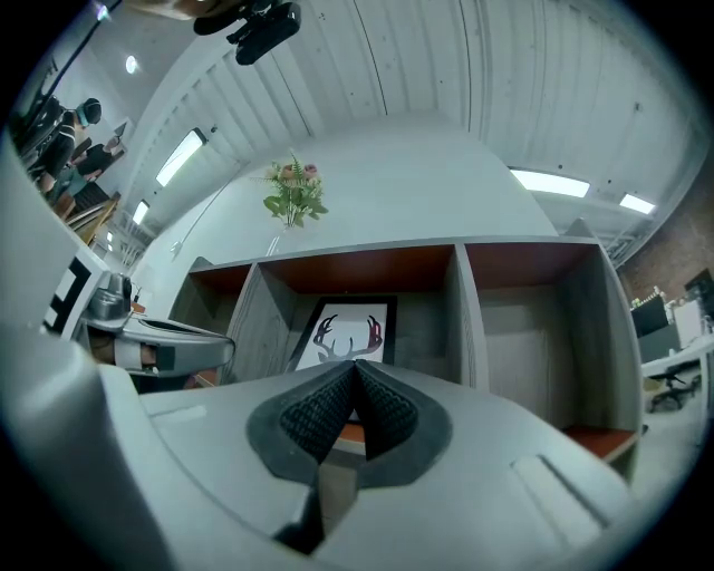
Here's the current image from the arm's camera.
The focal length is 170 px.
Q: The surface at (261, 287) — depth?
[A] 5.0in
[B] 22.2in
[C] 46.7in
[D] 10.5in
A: [D] 10.5in
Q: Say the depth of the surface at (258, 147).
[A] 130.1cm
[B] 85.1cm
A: [A] 130.1cm
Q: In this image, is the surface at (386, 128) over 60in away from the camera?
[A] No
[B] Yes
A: [A] No
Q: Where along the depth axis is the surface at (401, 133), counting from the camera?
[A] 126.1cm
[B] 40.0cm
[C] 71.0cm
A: [C] 71.0cm
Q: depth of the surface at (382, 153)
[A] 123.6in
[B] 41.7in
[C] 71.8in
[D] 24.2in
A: [D] 24.2in
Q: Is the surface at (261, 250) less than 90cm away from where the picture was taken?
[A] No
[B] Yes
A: [B] Yes
